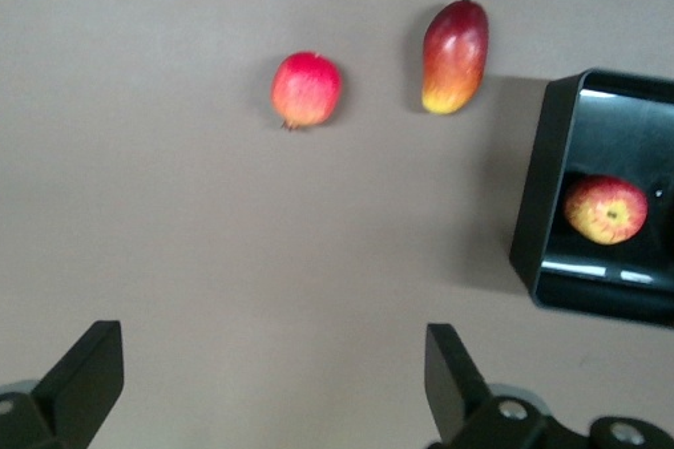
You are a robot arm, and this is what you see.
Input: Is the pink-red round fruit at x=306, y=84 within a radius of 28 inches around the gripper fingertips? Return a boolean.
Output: True
